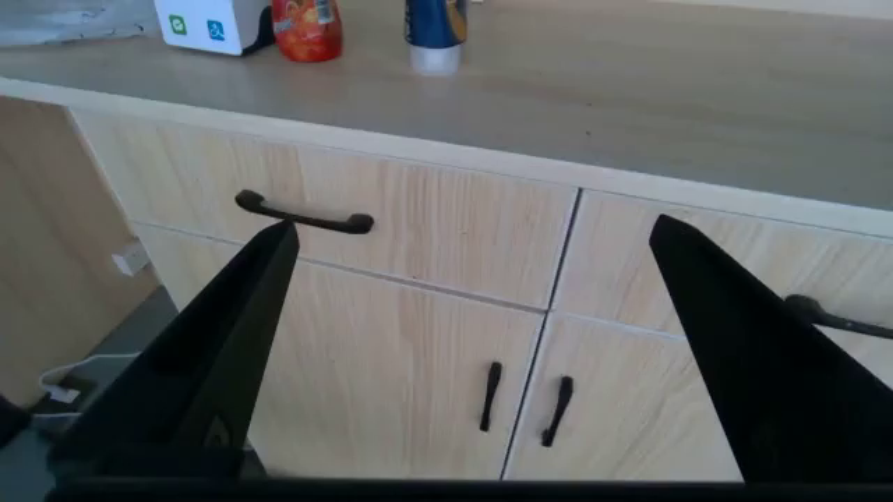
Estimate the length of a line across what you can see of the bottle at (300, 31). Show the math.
Actual span ≈ 6.2 cm
Opposite edges: (275, 31), (342, 31)
Apparent span = 342 − 275 = 67 px
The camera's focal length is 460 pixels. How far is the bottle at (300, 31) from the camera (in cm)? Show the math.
Distance = focal length × actual span / apparent span = 460 × 6.2 / 67 = 42.6 cm
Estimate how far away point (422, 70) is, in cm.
42.7
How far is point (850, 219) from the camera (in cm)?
31.7
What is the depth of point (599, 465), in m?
0.64
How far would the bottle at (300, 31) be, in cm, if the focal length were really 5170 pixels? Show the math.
Distance = focal length × actual span / apparent span = 5170 × 6.2 / 67 = 478.4 cm
